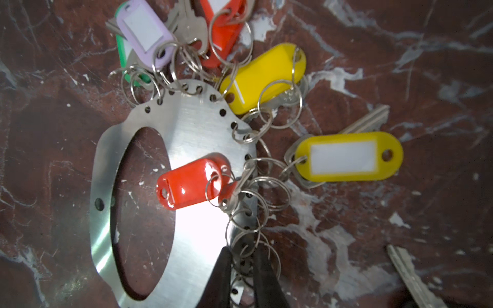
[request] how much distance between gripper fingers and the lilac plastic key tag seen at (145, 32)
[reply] About 13.0 centimeters straight-line.
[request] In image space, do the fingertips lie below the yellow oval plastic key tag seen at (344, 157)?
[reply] Yes.
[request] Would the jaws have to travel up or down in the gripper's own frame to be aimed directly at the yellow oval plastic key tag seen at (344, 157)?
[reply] It's up.
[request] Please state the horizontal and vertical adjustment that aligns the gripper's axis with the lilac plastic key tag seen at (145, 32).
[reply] Move 5.4 centimeters left and 10.2 centimeters up.
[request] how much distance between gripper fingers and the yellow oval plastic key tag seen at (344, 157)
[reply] About 7.3 centimeters straight-line.
